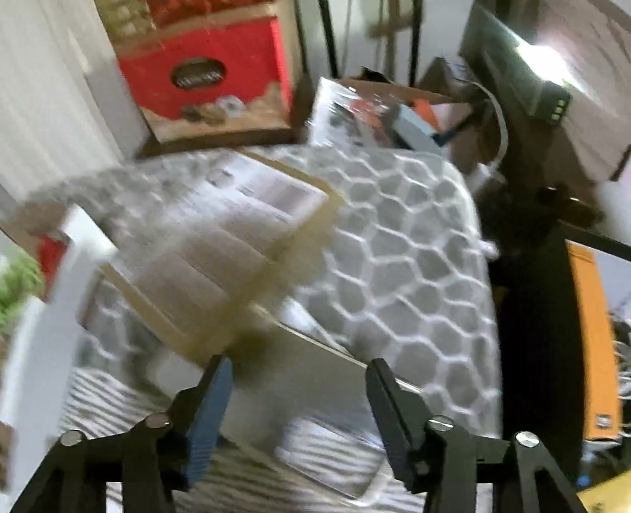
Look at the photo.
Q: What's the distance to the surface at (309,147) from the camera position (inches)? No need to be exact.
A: The camera is 11in from the surface at (309,147).
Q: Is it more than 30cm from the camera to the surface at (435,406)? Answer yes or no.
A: no
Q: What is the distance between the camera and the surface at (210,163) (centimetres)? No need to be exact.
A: Looks like 28cm.
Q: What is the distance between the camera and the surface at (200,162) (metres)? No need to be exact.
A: Looks like 0.28m.
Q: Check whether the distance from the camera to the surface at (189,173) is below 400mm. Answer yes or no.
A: yes
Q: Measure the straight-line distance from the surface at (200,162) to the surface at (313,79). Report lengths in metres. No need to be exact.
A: ~0.74m
